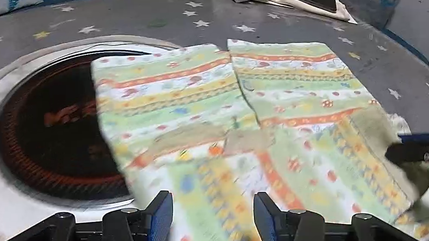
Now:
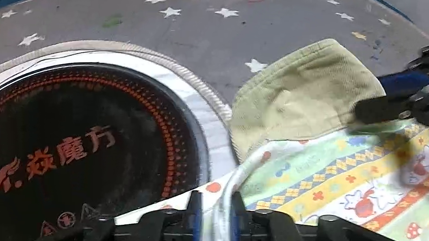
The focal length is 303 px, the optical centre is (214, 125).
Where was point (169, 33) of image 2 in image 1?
[199, 38]
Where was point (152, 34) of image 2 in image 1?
[185, 37]
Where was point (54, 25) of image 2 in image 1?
[108, 22]
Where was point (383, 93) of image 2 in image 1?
moved
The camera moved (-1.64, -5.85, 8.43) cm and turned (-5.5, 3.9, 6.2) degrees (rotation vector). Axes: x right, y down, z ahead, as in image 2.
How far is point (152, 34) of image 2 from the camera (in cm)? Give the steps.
Match in image 1: (185, 37)
Lens distortion: too large to triangulate
Depth ~ 31.9 cm
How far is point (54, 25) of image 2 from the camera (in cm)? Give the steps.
Match in image 1: (108, 22)
Lens distortion: too large to triangulate
Depth ~ 32.3 cm
